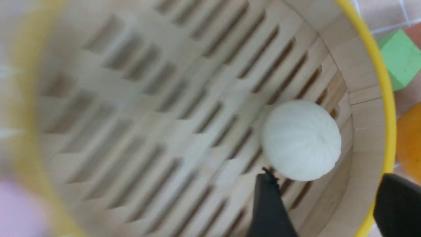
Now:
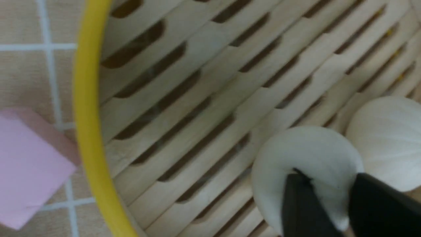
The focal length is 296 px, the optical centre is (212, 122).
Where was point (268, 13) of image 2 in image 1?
[169, 60]
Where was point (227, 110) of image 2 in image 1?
[152, 144]
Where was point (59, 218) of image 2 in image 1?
out of view
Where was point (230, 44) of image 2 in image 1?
[145, 92]
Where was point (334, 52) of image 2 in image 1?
[237, 77]
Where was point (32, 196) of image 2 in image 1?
out of view
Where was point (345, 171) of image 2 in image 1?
moved
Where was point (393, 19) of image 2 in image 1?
[289, 36]
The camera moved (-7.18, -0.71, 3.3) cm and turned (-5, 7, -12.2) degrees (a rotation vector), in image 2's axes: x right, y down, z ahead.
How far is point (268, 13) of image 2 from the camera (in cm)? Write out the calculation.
Same point in image 1: (169, 60)
Lens distortion: small
Without the rotation = (169, 60) rotated by (5, -7, 12.2) degrees = (148, 19)
Shift in x = 148 - 268 = -120 px
Pixels from centre = 148 - 212 = -64 px
Depth = (focal length · move right - pixels from centre · move ahead) / shift = (296 · (-7.18) - (-64) · 3.3) / (-120) = (-2125.28 - (-211.2)) / (-120) = -1914.08 / (-120) = 16.0 cm
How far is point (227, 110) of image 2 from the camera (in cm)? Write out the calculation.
Same point in image 1: (152, 144)
Lens distortion: small
Without the rotation = (152, 144) rotated by (5, -7, 12.2) degrees = (113, 101)
Shift in x = 113 - 227 = -114 px
Pixels from centre = 113 - 212 = -99 px
Depth = (focal length · move right - pixels from centre · move ahead) / shift = (296 · (-7.18) - (-99) · 3.3) / (-114) = (-2125.28 - (-326.7)) / (-114) = -1798.58 / (-114) = 15.8 cm
